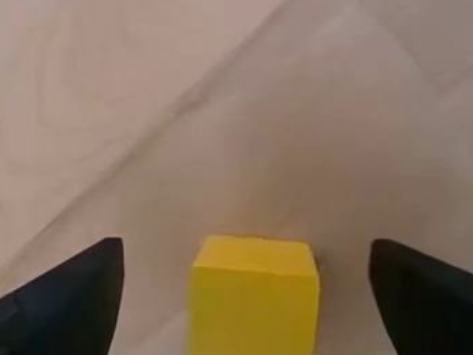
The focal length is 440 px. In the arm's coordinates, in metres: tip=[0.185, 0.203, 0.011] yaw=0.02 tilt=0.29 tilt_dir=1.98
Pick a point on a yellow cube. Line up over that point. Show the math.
Yellow cube: at (254, 286)
Spot straight below the gripper: (246, 265)
Error right in the image ≈ 0.002 m
Error up in the image ≈ -0.002 m
Image right, in the arm's axes = (cos(yaw), sin(yaw)) = (cos(0.02), sin(0.02)) = (1.000, 0.020)
Image up, in the arm's axes = (-sin(yaw), cos(yaw)) = (-0.020, 1.000)
Move = error right * image right + error up * image up = 0.002 * (1.000, 0.020) + (-0.002) * (-0.020, 1.000) = (0.002, -0.002) m
New position = tip + move = (0.185, 0.203) + (0.002, -0.002) = (0.187, 0.201) m
Distance to move = sqrt(0.002^2 + (-0.002)^2) = 0.003 m
Lined up to begin with (within 0.02 m)? 0.003 < 0.02, so yes
